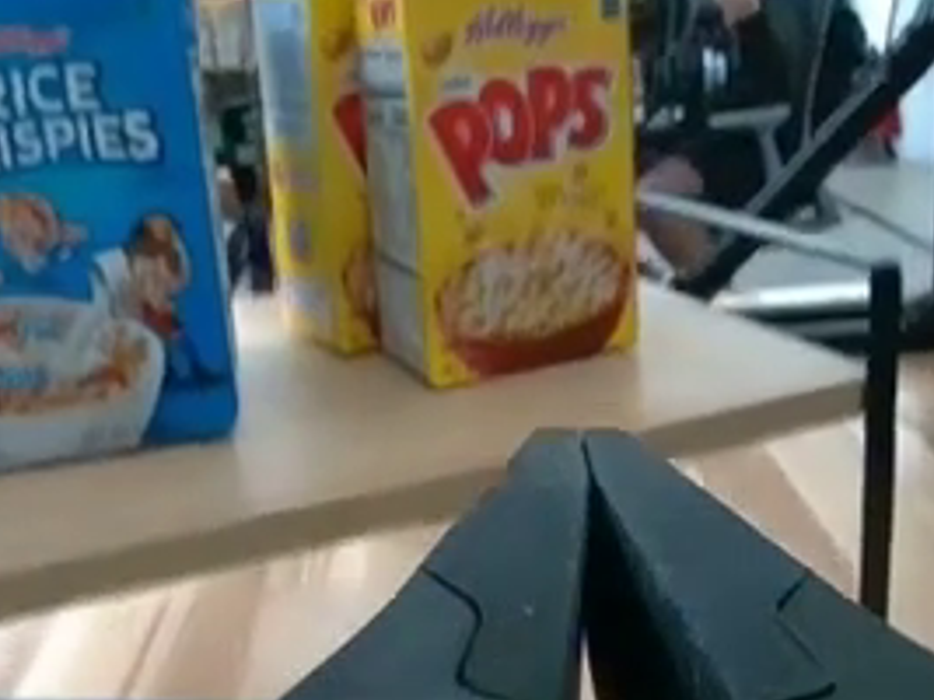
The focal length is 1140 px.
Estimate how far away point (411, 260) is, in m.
0.33
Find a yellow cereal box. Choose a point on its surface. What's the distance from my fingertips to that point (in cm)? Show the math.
Where the fingertips would meet: at (591, 483), depth ≈ 11.0 cm
Yellow cereal box: at (498, 71), depth ≈ 31.7 cm
Ahead = object depth − fingertip depth = 31.7 − 11.0 = 20.7 cm
Right of the fingertips ≈ -0.7 cm
Down from the fingertips ≈ -7.9 cm
Total distance = √(ahead² + right² + down²) = √(20.7² + (-0.7)² + (-7.9)²) = 22.2 cm
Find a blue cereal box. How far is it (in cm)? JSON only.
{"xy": [33, 85], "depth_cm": 27.1}
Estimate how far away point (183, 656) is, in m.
0.47
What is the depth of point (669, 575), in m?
0.07
